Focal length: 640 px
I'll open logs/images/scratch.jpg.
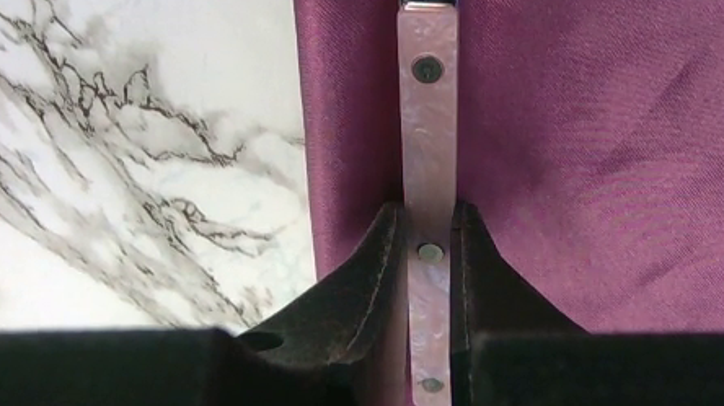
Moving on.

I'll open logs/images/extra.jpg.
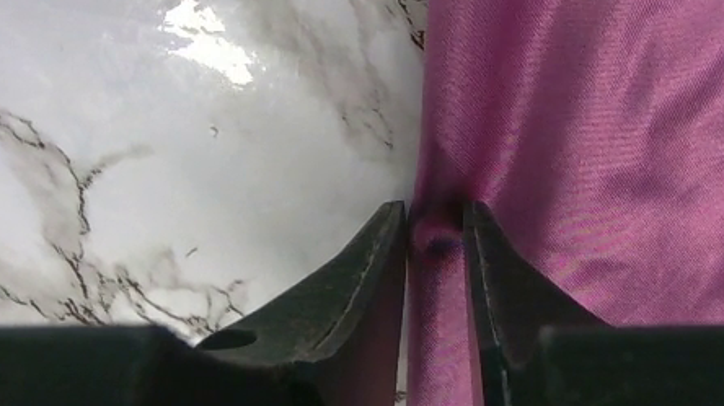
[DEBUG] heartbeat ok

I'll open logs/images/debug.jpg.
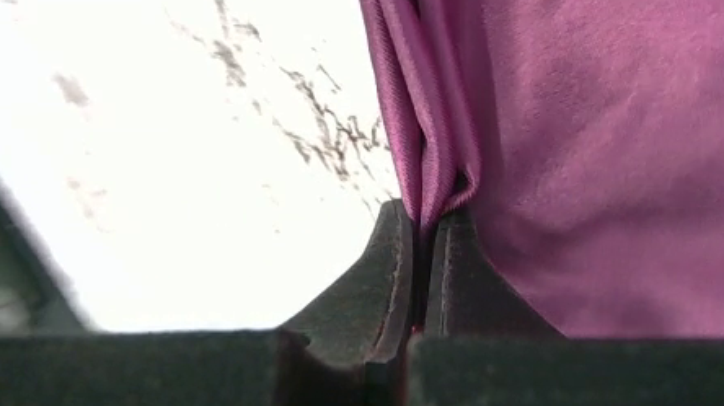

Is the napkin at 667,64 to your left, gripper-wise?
No.
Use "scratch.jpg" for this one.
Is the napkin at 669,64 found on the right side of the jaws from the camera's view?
Yes.
